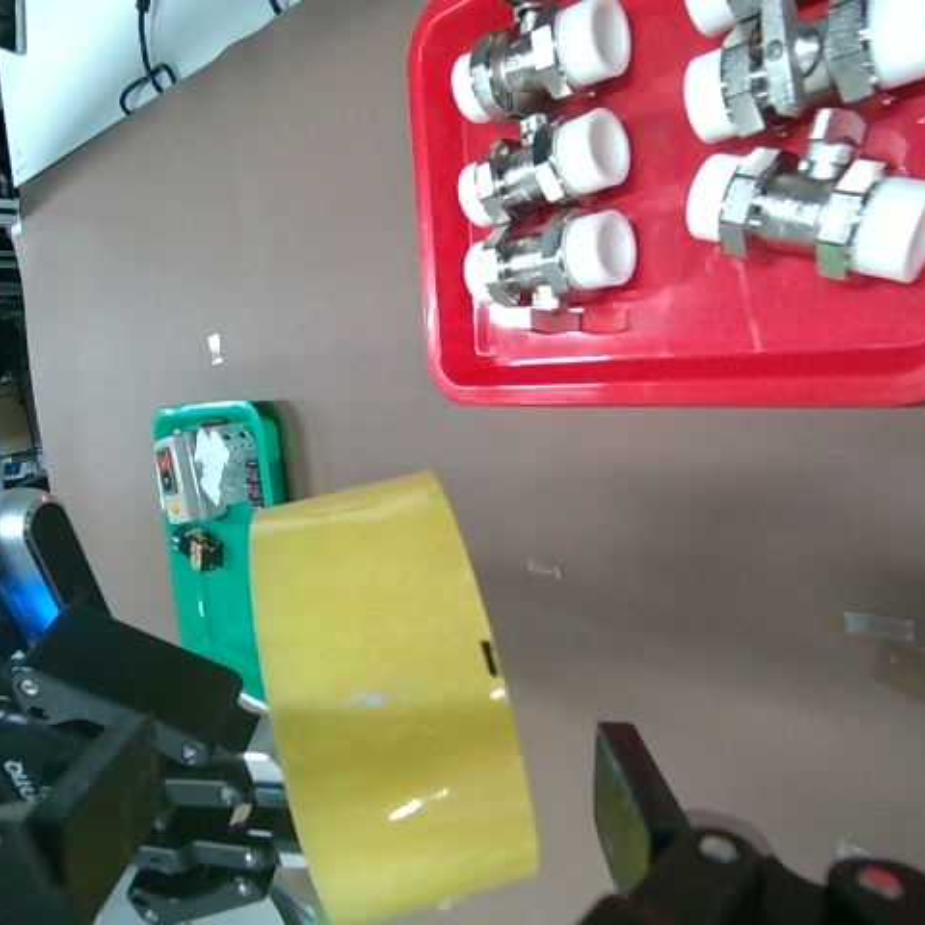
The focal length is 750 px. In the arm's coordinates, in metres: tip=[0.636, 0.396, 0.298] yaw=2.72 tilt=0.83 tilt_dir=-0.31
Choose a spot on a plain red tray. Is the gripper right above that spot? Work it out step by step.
Plain red tray: pixel (721, 328)
Spot straight below the gripper: (415, 721)
Gap right in the picture ≈ -0.073 m (measured in the arm's xy plane; from this camera angle, the point appears right of the landing spot)
Gap up in the picture ≈ 0.084 m
Picture right, in the arm's axes = (cos(yaw), sin(yaw)) = (cos(2.72), sin(2.72)) = (-0.912, 0.409)
Picture up, in the arm's axes = (-sin(yaw), cos(yaw)) = (-0.409, -0.912)
Move = gap right × picture right + gap up × picture up = -0.073 × (-0.912, 0.409) + 0.084 × (-0.409, -0.912) = (0.032, -0.106) m
Target = tip + move = (0.636, 0.396) + (0.032, -0.106) = (0.668, 0.290) m
Distance to move = √(0.032² + (-0.106)²) = 0.111 m
Lined up (within 0.02 m)? 0.111 ≥ 0.02, so no
